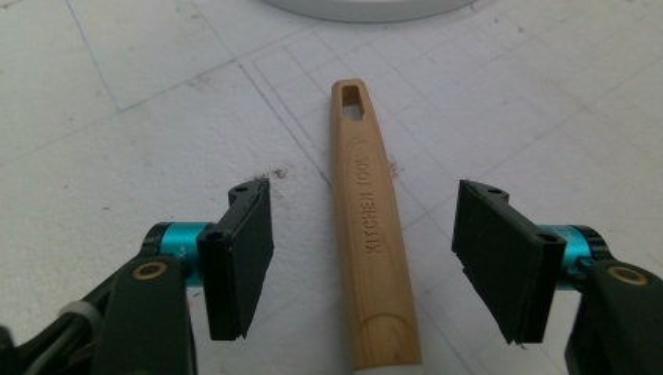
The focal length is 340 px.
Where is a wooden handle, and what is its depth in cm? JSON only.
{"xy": [372, 227], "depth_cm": 11.9}
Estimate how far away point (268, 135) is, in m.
0.161
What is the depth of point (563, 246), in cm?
6.7
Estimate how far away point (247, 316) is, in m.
0.079
